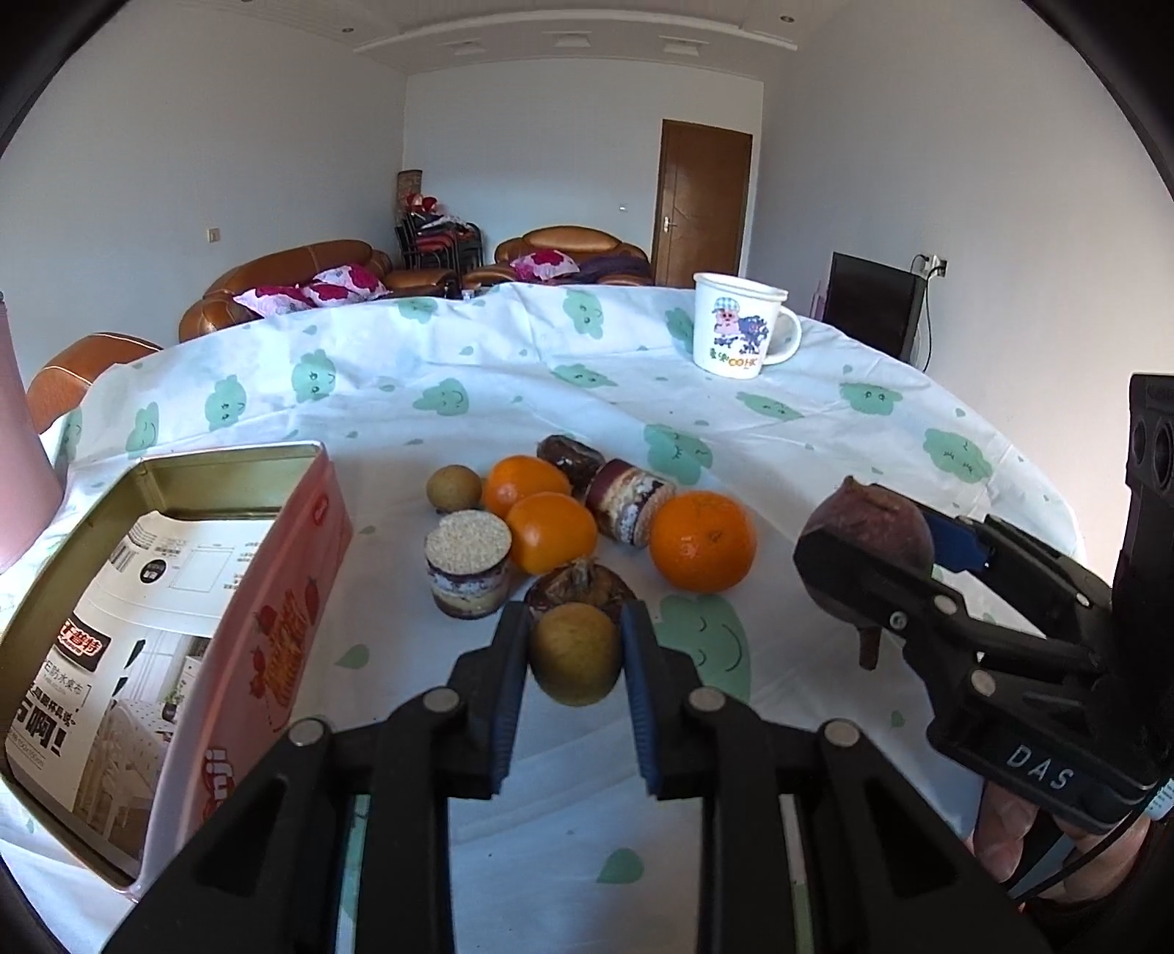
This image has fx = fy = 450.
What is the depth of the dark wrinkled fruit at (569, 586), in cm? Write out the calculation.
Actual size ≈ 3.5 cm
Endpoints: (532, 585), (628, 588)
Size in the image = √((628 - 532)² + (588 - 585)²) = 96 px
Depth = focal length × actual size / size in the image = 450 × 3.5 / 96 = 16.4 cm
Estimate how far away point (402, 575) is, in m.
0.186
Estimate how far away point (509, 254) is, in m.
3.576
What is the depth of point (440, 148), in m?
3.339
